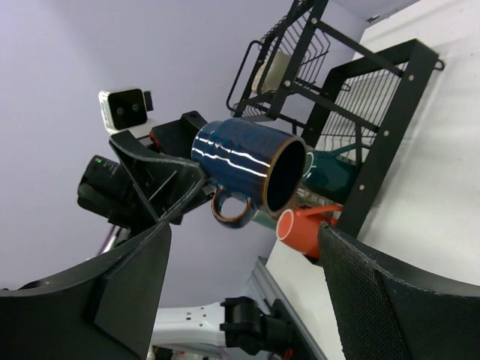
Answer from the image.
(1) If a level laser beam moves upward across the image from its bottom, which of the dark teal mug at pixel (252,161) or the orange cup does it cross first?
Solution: the orange cup
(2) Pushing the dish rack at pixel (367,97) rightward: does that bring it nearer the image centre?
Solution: no
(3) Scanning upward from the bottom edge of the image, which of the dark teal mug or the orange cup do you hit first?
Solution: the orange cup
